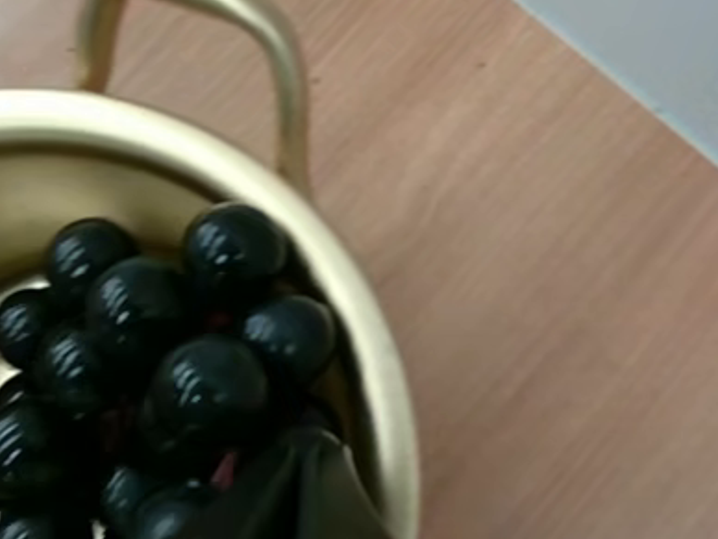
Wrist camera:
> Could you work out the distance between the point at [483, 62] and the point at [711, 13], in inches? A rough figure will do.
About 3 inches, straight-line.
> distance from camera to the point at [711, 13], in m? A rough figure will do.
Roughly 0.25 metres.
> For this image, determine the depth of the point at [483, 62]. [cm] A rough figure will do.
Maybe 24 centimetres.
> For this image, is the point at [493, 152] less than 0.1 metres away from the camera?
nope
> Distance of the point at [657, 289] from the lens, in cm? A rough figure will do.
Somewhere near 22 centimetres.
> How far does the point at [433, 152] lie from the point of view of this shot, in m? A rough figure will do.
Roughly 0.23 metres.
